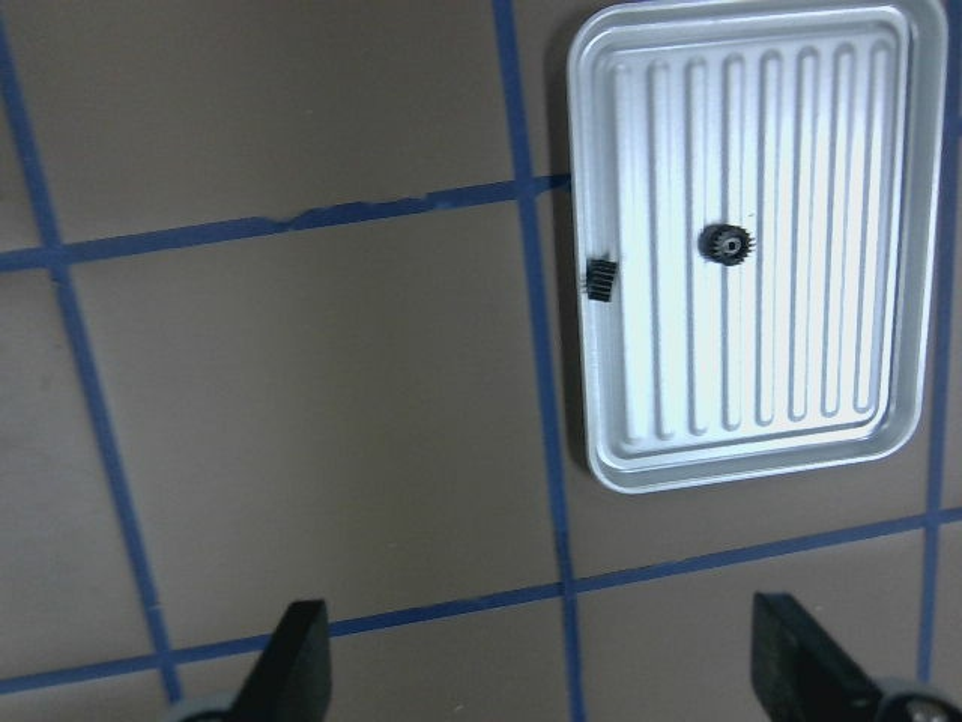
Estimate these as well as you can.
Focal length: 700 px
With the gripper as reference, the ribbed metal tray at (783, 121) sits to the right.
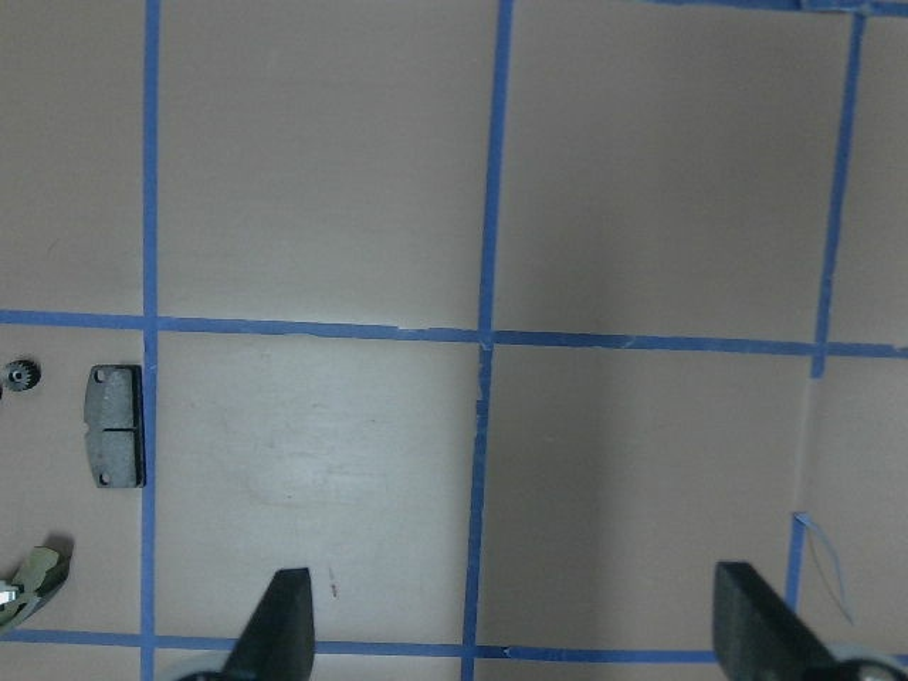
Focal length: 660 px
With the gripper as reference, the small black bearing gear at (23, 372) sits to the left.
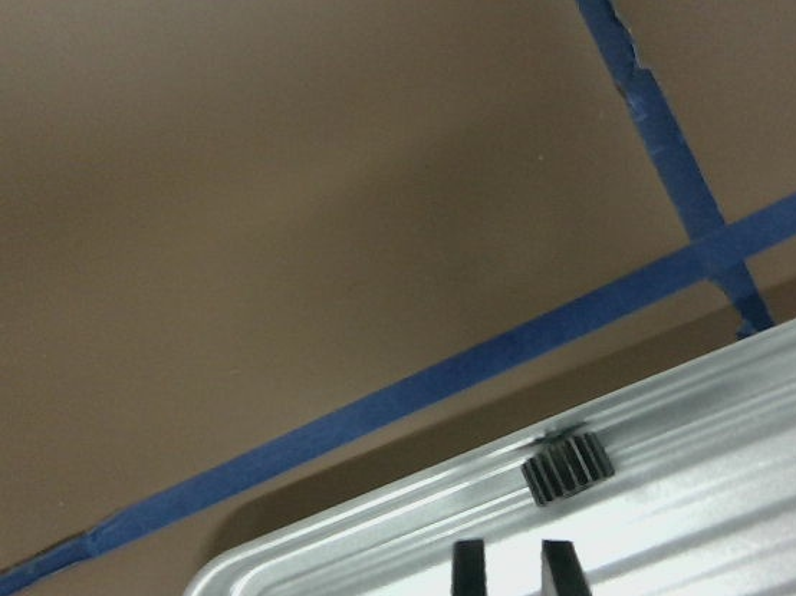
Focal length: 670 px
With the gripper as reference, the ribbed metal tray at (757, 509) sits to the right.
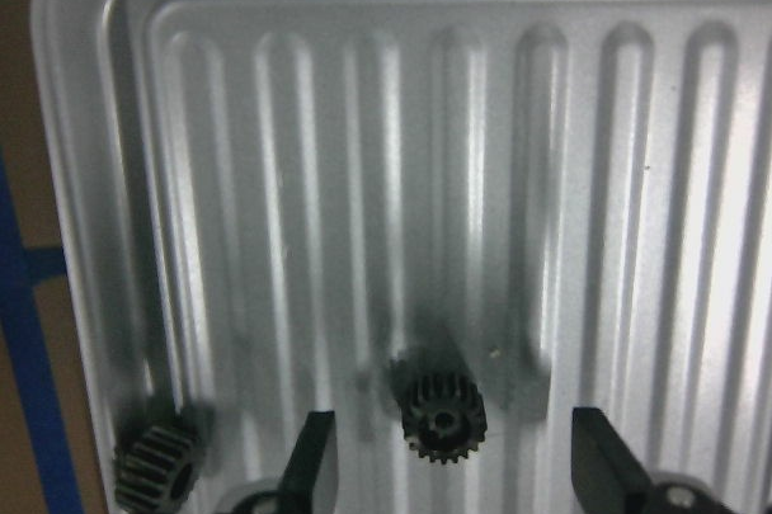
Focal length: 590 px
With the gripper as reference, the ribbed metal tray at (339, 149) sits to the left.
